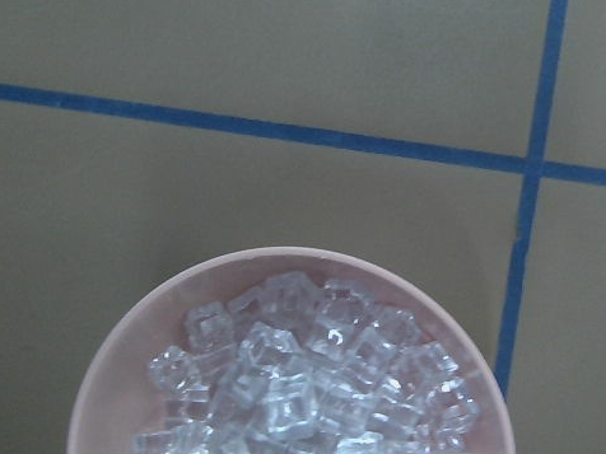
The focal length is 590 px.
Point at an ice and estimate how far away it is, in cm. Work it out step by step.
Position in the image: (209, 323)
Edges: (188, 332), (232, 321)
Apparent size = sqrt((232 - 188)**2 + (332 - 321)**2) = 45 px
Physical size ~ 2.4 cm
Depth = focal length * physical size / apparent size = 590 * 2.4 / 45 = 31.5 cm
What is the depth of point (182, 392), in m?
0.312
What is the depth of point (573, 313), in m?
0.352
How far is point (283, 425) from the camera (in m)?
0.300
